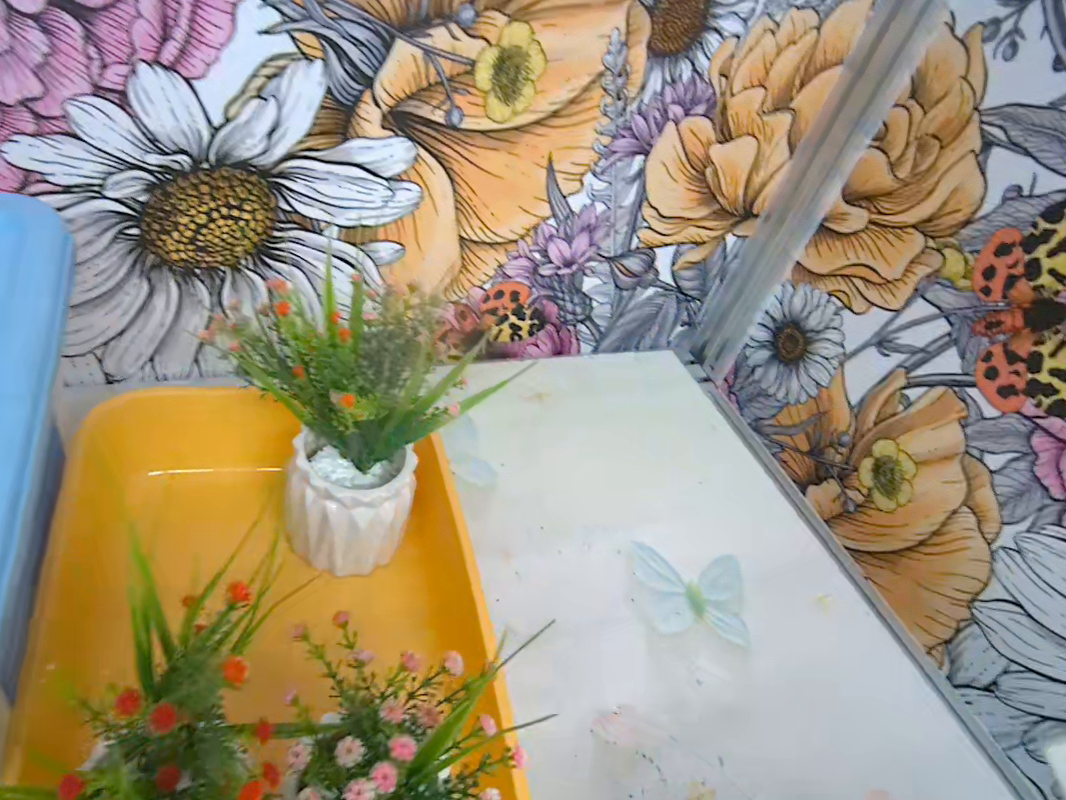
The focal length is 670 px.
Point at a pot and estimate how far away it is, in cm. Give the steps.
Pixel: (347, 511)
Endpoints: (286, 496), (407, 517)
Apparent span = sqrt((407 - 286)**2 + (517 - 496)**2) = 123 px
Real span ~ 8.4 cm
Distance = focal length * real span / apparent span = 670 * 8.4 / 123 = 45.8 cm
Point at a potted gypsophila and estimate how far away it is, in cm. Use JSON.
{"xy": [347, 361], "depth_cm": 42.1}
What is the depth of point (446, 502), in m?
0.476
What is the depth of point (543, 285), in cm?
68.3
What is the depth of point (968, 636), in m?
0.608
